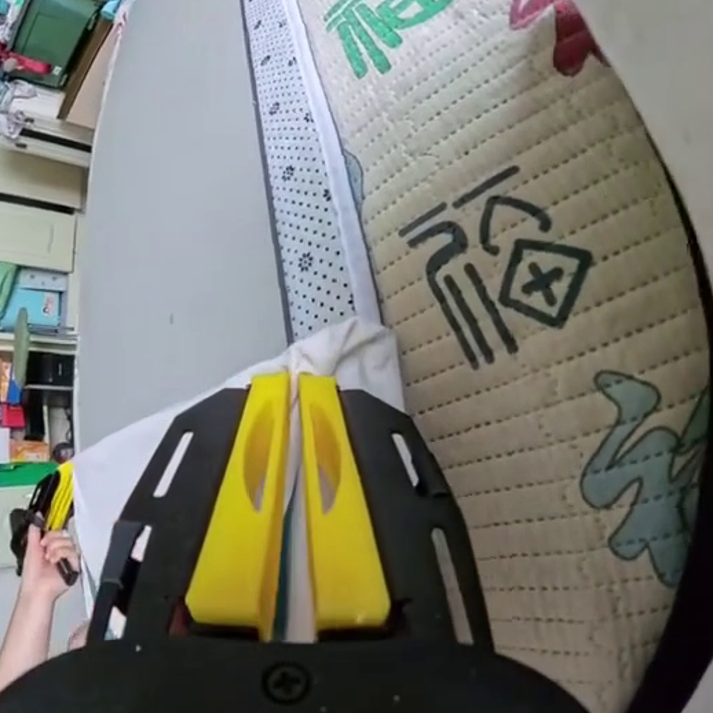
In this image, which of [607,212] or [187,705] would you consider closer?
[187,705]

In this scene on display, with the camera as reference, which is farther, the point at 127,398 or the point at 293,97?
the point at 127,398

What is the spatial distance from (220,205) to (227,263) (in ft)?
0.187

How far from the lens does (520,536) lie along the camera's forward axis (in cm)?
15.2

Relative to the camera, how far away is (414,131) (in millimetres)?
195

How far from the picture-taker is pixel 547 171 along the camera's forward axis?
6.06 inches

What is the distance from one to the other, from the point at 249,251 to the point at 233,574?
0.231 meters

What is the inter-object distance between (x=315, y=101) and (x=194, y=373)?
221 mm

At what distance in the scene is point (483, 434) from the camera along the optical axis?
0.170 m

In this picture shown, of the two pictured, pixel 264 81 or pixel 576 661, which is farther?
pixel 264 81

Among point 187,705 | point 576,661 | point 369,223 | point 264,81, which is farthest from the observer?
point 264,81

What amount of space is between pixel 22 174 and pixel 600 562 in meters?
3.217

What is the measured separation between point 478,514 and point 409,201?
0.157 metres

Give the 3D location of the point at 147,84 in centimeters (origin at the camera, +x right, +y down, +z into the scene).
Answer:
(-30.7, -44.2, 47.0)

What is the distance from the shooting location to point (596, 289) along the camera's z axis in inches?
5.56

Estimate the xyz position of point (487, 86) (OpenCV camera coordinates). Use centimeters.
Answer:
(7.2, -13.9, 17.0)

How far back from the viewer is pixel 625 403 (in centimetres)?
13.2

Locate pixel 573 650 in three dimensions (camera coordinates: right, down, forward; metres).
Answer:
(0.100, 0.121, 0.123)

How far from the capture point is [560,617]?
131 mm

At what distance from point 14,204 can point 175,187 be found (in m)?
2.667

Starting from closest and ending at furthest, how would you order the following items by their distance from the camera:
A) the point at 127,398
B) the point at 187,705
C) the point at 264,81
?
1. the point at 187,705
2. the point at 264,81
3. the point at 127,398

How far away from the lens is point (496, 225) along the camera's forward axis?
16.8 cm

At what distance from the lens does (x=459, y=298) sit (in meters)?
0.180
